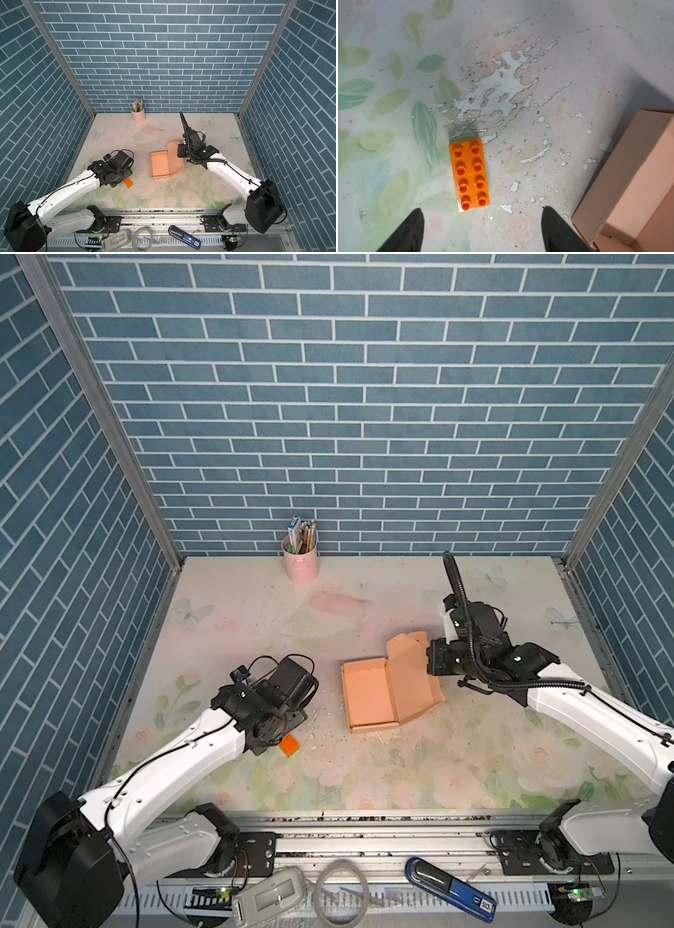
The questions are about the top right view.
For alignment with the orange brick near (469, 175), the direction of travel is left.
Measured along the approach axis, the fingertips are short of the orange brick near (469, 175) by 6 cm.
